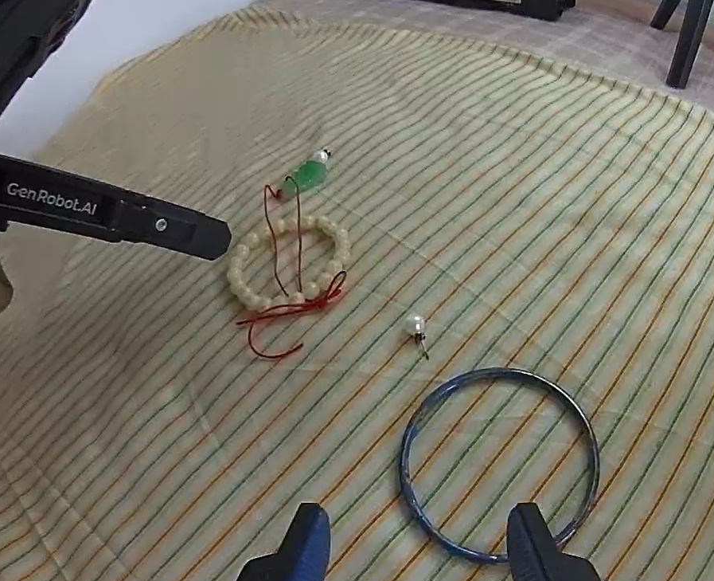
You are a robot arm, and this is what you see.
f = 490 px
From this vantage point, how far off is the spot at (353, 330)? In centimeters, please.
20.0 centimeters
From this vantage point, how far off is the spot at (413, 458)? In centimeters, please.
16.2 centimeters
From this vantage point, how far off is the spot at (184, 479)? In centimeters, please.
17.5 centimeters
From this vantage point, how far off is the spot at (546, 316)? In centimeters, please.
18.5 centimeters
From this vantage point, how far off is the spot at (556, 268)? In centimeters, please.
19.9 centimeters
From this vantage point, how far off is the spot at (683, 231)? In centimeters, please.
20.1 centimeters
